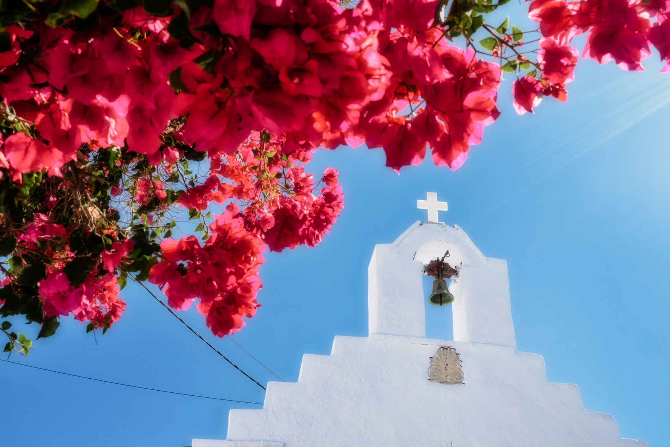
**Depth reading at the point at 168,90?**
53.3 cm

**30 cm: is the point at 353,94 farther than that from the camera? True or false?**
true

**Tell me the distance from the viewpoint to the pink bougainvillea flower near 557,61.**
58.1 cm

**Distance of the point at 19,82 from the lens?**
55.6 cm

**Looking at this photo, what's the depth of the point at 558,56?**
58.1 cm

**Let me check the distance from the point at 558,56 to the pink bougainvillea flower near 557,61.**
0.5 cm

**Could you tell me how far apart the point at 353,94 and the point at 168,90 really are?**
15.2 cm

